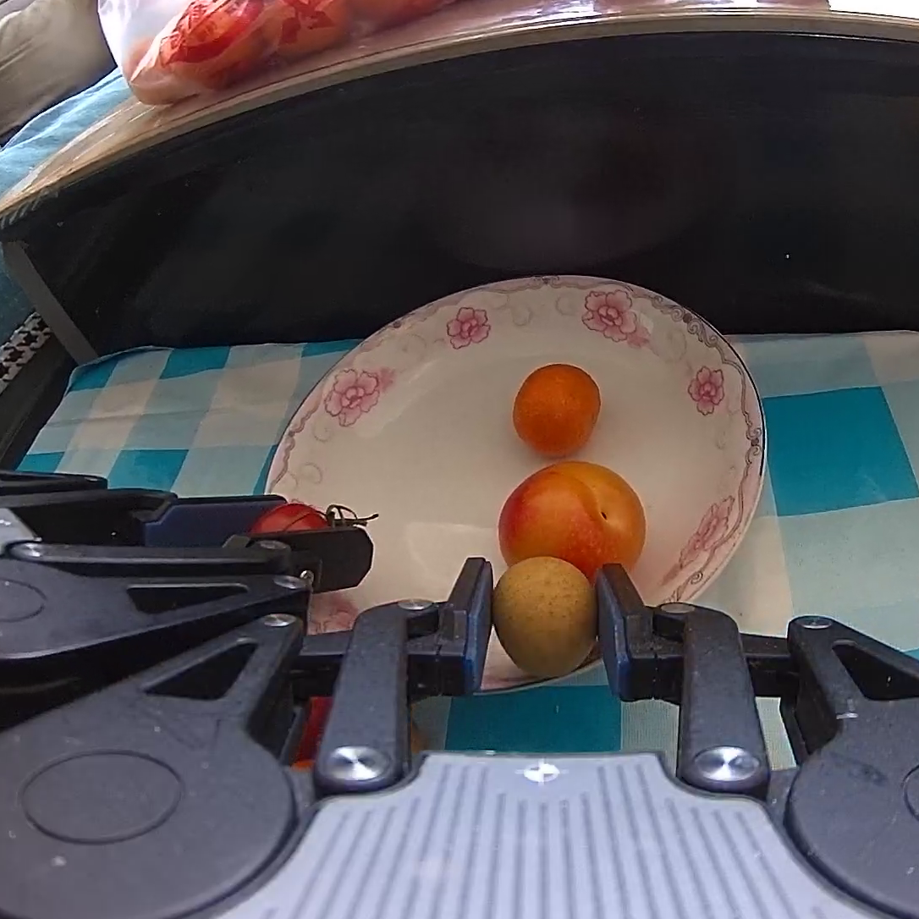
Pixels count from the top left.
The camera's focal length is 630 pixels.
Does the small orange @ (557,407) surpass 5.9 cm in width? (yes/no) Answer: no
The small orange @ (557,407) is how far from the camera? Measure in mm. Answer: About 221 mm.
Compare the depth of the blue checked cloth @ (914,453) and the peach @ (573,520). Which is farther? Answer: Looks like the blue checked cloth.
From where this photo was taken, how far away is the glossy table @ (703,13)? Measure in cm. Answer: Maybe 15.9 cm.
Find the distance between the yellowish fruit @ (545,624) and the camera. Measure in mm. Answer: Depth: 121 mm.
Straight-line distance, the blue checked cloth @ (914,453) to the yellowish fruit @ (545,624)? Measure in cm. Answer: Estimated: 17.0 cm.
